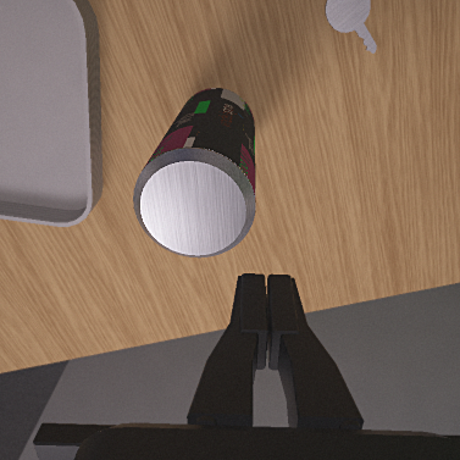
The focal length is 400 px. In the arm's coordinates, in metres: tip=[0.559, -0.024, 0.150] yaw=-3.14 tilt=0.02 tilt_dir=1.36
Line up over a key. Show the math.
Key: at (350, 15)
Going straight down, the gripper lands at: (259, 158)
Gap right in the picture ≈ 0.051 m
Gap up in the picture ≈ 0.097 m
Picture right, in the arm's axes = (cos(yaw), sin(yaw)) = (cos(-3.14), sin(-3.14)) = (-1.000, -0.002)
Picture up, in the arm's axes = (-sin(yaw), cos(yaw)) = (0.002, -1.000)
Move = gap right * picture right + gap up * picture up = 0.051 * (-1.000, -0.002) + 0.097 * (0.002, -1.000) = (-0.051, -0.097) m
Goal = tip + move = (0.559, -0.024) + (-0.051, -0.097) = (0.508, -0.121) m
Distance to move = sqrt((-0.051)^2 + (-0.097)^2) = 0.110 m
Lined up already (within 0.02 m)? 0.110 >= 0.02, so no
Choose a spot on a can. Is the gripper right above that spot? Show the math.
Can: at (201, 178)
Going straight down, the gripper lands at: (259, 158)
Gap right in the picture ≈ -0.028 m
Gap up in the picture ≈ 0.039 m (as if seen from straight overhead; perspective puts the point's pixel below the landing spot)
Picture right, in the arm's axes = (cos(yaw), sin(yaw)) = (cos(-3.14), sin(-3.14)) = (-1.000, -0.002)
Picture up, in the arm's axes = (-sin(yaw), cos(yaw)) = (0.002, -1.000)
Move = gap right * picture right + gap up * picture up = -0.028 * (-1.000, -0.002) + 0.039 * (0.002, -1.000) = (0.028, -0.039) m
Goal = tip + move = (0.559, -0.024) + (0.028, -0.039) = (0.587, -0.063) m
Distance to move = sqrt(0.028^2 + (-0.039)^2) = 0.048 m
Lined up (within 0.02 m)? 0.048 >= 0.02, so no
